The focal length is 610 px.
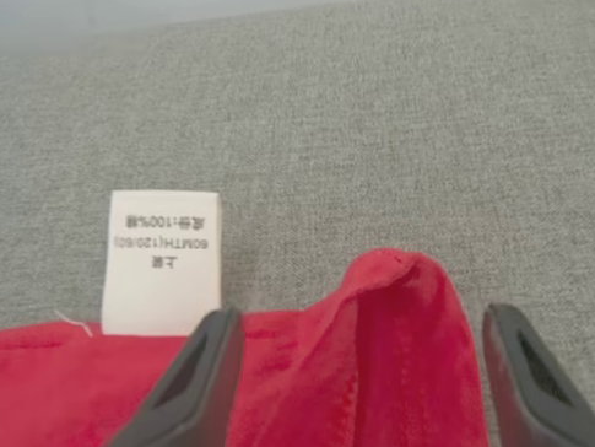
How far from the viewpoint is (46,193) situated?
0.186 m

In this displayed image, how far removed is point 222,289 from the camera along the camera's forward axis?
5.71 inches

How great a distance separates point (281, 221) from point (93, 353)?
0.054 m

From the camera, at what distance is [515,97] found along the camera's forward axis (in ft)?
0.562

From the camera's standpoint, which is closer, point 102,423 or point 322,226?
point 102,423

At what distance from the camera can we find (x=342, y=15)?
22.5 centimetres

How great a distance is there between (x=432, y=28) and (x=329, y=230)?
0.094 metres

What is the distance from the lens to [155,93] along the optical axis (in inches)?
8.31

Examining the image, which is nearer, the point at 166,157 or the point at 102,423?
the point at 102,423

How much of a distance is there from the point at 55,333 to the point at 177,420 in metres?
0.076

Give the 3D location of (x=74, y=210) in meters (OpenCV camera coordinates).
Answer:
(-0.061, -0.003, 0.178)

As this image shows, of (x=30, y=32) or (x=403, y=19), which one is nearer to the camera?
(x=403, y=19)

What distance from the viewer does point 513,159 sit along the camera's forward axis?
0.507 feet

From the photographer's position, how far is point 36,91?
0.231m

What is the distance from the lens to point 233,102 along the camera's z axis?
0.198 m

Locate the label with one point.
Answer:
[163,260]

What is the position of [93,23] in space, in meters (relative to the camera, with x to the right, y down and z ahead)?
(-0.127, -0.125, 0.425)

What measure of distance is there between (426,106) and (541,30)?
5.2 centimetres
